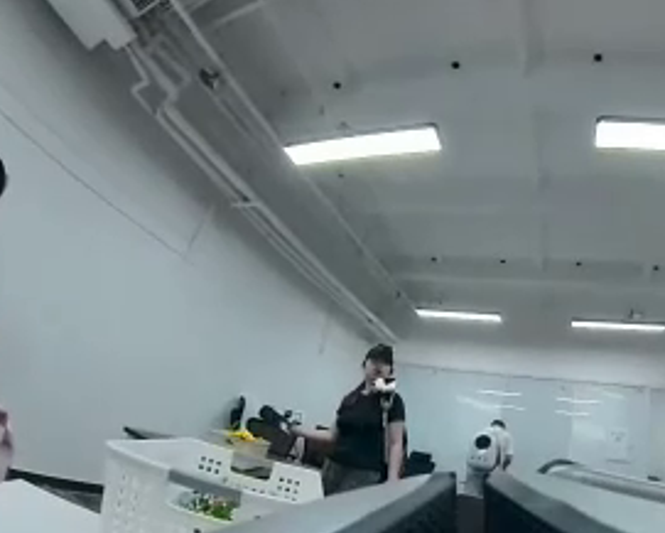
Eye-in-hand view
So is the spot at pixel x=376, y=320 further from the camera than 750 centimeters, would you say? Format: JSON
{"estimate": false}
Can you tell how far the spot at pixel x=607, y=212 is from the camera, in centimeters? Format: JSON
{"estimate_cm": 311.9}
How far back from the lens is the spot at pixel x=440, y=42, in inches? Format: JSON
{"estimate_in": 96.1}
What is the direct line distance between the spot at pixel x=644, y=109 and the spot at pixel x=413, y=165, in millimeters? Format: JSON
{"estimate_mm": 2231}
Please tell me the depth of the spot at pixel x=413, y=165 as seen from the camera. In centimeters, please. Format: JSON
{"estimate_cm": 371.5}
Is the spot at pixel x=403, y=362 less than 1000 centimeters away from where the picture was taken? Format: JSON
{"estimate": true}
